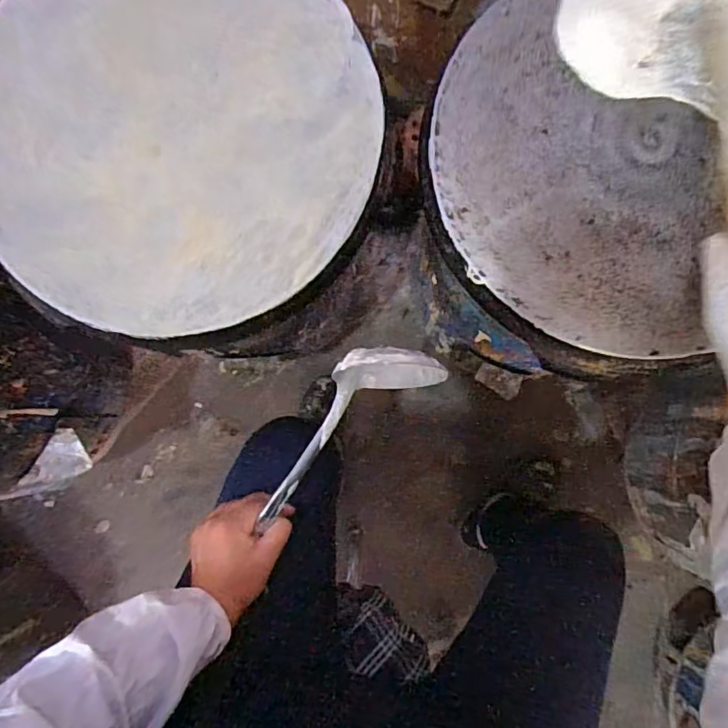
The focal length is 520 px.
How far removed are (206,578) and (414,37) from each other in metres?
0.92

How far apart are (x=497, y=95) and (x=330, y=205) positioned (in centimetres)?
18.9

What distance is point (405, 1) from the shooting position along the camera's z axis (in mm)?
850

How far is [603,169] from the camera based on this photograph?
0.47 m

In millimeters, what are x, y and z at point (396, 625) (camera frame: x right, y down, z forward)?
(41, 322, 629)

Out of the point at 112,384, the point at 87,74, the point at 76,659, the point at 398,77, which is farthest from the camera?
the point at 398,77

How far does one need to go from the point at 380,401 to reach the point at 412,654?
559 millimetres

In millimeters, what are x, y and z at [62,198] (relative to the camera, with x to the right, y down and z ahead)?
(-274, -150, 487)

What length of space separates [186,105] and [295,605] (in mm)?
513

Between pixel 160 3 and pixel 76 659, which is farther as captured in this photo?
pixel 160 3

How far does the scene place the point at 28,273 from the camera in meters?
0.49

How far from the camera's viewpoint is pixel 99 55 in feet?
1.68

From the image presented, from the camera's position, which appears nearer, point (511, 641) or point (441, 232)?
point (441, 232)

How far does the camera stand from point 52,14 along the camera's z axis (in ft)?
1.75

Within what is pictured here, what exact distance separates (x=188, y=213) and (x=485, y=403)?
81.0cm

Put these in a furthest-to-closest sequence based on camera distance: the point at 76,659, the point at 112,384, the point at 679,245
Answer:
the point at 112,384 > the point at 679,245 > the point at 76,659

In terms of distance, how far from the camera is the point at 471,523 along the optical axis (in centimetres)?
109.3

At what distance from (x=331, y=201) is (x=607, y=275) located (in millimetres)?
257

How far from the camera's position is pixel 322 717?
53.5 cm

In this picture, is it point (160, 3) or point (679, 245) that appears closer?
point (679, 245)

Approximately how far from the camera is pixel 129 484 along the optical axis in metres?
1.16

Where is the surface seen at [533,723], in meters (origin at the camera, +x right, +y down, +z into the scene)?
(0.191, 0.403, 0.564)

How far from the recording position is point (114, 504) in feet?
3.81
